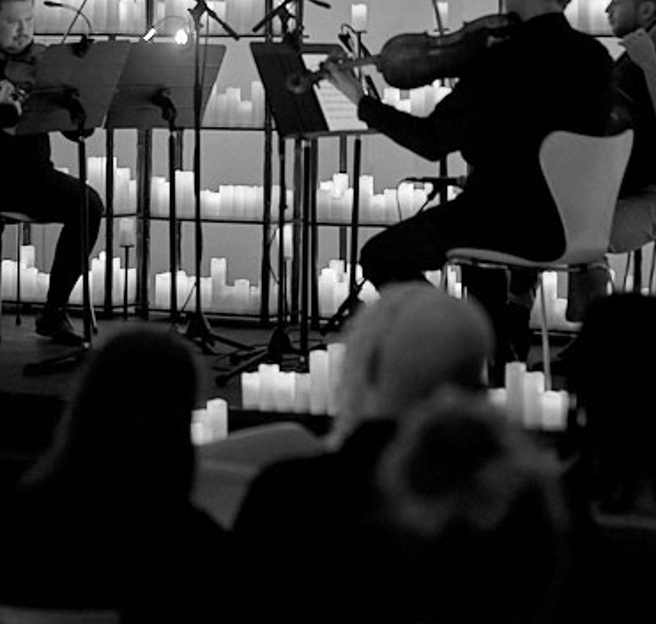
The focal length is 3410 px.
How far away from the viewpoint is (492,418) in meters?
3.64

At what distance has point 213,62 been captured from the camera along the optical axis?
11586 millimetres

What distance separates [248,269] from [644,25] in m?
5.83

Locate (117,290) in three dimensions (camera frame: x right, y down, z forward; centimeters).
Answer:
(-91, -9, 1476)

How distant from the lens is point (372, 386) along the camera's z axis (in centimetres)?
493

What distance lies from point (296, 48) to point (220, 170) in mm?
6297

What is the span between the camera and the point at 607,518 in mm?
5292

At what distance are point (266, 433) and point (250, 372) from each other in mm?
5365

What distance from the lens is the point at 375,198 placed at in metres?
13.6

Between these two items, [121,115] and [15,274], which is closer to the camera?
[121,115]

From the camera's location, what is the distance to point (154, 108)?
11641 mm

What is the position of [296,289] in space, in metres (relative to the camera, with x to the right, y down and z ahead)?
(-0.13, -0.09, 13.73)

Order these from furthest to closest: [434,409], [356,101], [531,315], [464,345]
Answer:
1. [531,315]
2. [356,101]
3. [464,345]
4. [434,409]

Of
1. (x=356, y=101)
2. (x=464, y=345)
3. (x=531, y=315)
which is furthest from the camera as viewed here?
(x=531, y=315)

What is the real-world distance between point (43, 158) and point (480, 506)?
932cm

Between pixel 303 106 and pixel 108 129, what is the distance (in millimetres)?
1545

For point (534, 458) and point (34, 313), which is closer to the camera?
point (534, 458)

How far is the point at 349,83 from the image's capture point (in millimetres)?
10417

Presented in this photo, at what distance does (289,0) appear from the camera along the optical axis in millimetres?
11402

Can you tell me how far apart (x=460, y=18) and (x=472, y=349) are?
1116 cm

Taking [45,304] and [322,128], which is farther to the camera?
[45,304]

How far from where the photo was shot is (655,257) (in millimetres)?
11943

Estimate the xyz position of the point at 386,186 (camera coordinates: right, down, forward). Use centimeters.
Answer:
(28, -60, 1639)
